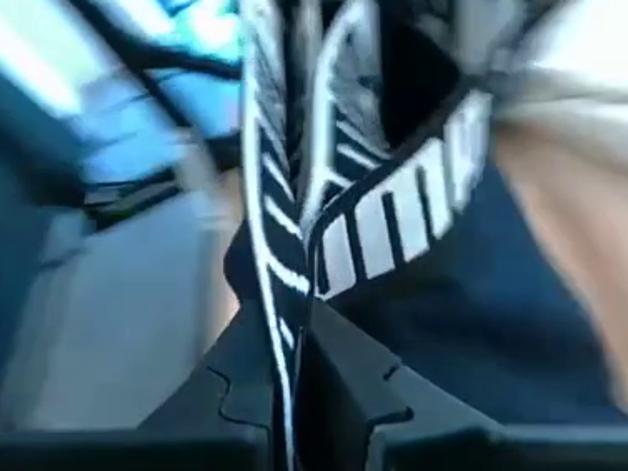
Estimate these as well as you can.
Which has more distance from the camera: point <552, 143> or point <129, 282>?
Farther: point <129, 282>
Of point <124, 210> and point <523, 130>, is the latter farther from the camera? True or false?
False
distance camera point <130, 178>
Report lengths in centimetres. No need to be exact.
I'd say 87cm.
What's the range from the camera to point <320, 360> in centimetres? No need to be exact.
About 8cm.
Based on this photo, what's the distance between point <320, 360> and point <130, 178> in centimetres? No need to be exact.
Roughly 86cm.
What's the straight distance from point <124, 210> over to point <552, 143> in centimetres? No need to be exact.
Just about 62cm.
